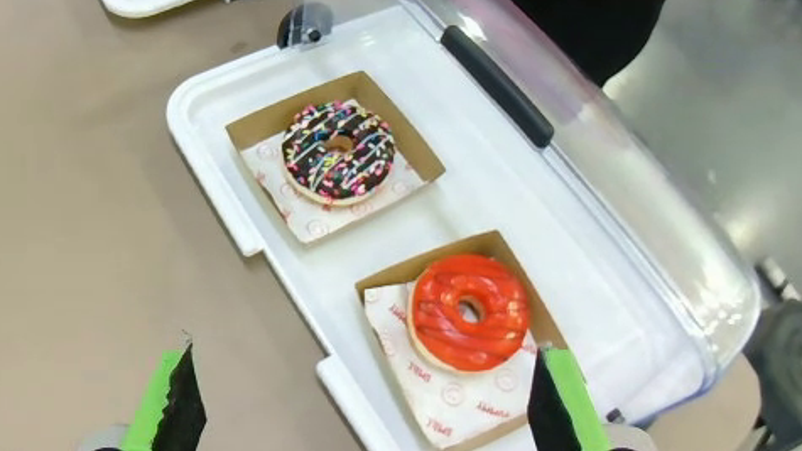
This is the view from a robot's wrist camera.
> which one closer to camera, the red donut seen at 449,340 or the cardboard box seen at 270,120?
The red donut, I think.
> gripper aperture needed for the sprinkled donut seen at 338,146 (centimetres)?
It measures about 9.1 centimetres.
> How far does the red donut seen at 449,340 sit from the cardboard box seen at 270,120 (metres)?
It comes to 0.239 metres.
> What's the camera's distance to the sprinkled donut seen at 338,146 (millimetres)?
About 499 millimetres from the camera.
